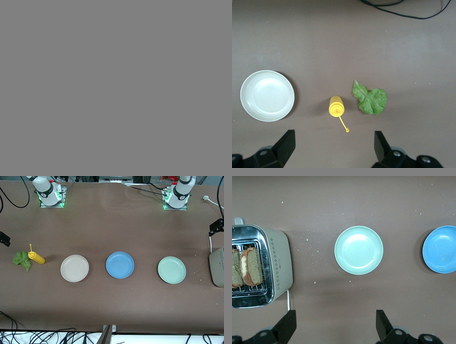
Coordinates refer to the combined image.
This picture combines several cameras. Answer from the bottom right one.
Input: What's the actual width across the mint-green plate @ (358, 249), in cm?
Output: roughly 20.1 centimetres
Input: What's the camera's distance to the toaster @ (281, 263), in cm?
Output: I'd say 46.4 centimetres.
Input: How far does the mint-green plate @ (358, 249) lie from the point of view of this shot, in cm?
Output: It's about 56.9 centimetres away.
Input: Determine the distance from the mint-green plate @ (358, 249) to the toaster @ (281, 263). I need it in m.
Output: About 0.300 metres apart.
